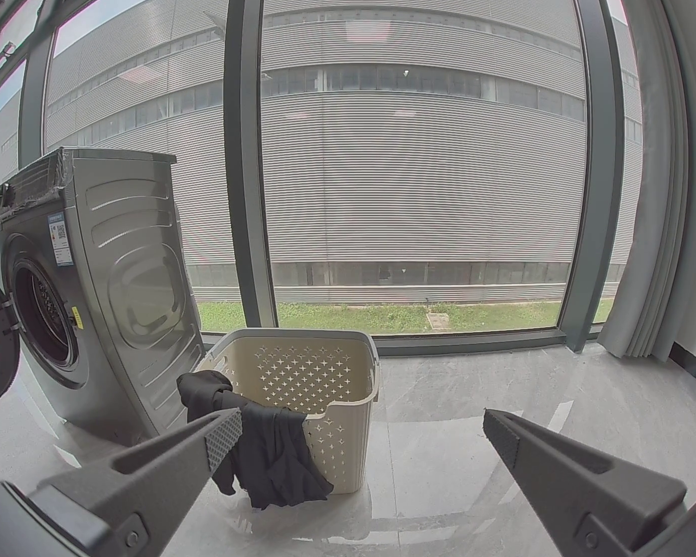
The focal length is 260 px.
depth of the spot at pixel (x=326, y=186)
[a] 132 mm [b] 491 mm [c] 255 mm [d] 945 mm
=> d
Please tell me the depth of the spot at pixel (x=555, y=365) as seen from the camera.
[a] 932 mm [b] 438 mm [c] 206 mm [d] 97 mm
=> a
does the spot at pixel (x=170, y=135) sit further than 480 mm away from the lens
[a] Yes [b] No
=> a
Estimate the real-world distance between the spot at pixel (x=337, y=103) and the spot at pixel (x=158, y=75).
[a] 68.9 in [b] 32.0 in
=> b
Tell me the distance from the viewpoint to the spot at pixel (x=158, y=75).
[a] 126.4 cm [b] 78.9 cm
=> b
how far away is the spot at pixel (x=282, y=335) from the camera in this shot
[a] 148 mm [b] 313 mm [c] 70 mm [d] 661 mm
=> d
